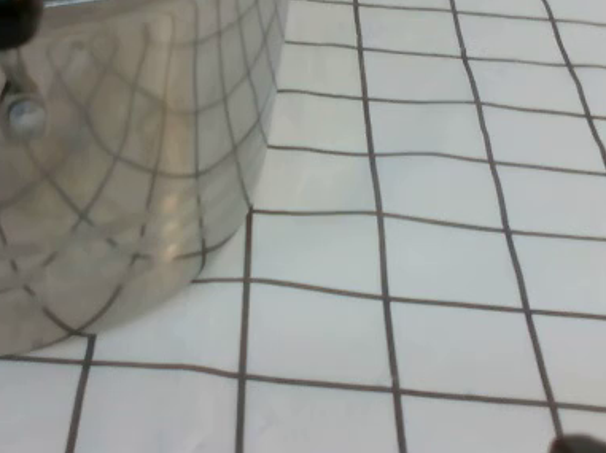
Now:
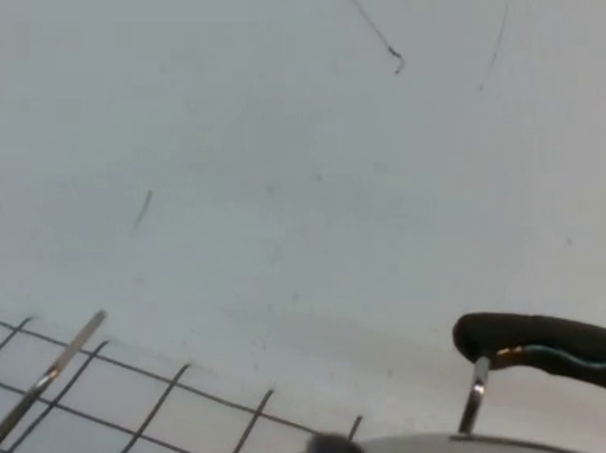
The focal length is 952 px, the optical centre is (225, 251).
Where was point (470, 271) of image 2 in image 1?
out of view
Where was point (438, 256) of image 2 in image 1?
out of view
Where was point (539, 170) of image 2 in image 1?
out of view
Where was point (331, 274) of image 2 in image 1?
out of view
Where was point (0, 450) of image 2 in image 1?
out of view
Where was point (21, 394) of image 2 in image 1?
out of view
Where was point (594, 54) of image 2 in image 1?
out of view
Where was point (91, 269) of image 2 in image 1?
out of view
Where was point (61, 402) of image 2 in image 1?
out of view
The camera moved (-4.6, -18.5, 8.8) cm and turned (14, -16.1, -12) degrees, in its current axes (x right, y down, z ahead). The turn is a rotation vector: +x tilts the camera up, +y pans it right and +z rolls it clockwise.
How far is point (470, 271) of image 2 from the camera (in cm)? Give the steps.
Match in image 1: out of view, so can't triangulate
Depth by eye ≈ 44.9 cm
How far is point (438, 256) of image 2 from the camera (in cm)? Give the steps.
Match in image 1: out of view, so can't triangulate
Depth by eye ≈ 45.2 cm
